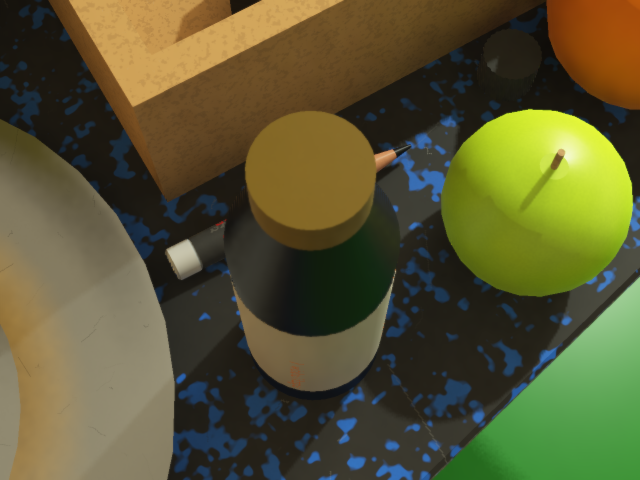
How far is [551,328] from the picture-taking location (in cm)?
35.8

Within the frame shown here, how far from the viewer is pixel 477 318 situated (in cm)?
35.9

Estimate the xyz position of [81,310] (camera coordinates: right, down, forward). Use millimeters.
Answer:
(-84, 25, 348)

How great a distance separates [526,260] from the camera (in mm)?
319

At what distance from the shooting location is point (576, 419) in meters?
1.095

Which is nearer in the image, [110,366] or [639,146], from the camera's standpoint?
[110,366]

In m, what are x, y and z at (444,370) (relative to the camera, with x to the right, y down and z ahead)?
(0.045, 0.047, 0.352)

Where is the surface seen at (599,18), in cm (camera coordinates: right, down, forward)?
(9.7, -7.7, 34.1)

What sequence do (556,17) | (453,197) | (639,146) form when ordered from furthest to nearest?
(639,146)
(556,17)
(453,197)

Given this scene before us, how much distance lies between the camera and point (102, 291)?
35.0 centimetres

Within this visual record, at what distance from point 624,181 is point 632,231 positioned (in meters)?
0.053

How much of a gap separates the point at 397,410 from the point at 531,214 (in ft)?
0.282

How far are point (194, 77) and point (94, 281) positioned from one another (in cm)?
8.8

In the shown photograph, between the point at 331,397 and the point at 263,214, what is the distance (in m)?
0.141

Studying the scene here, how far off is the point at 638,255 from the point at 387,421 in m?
0.114

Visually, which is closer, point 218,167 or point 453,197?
point 453,197

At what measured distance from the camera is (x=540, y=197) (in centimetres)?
31.3

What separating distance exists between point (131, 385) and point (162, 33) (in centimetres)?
14.7

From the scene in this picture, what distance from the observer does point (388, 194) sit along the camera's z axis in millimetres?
377

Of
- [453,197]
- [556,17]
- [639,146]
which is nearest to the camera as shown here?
[453,197]

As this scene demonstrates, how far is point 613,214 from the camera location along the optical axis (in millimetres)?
319

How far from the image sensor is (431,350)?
13.97 inches

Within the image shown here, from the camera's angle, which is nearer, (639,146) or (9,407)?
(9,407)
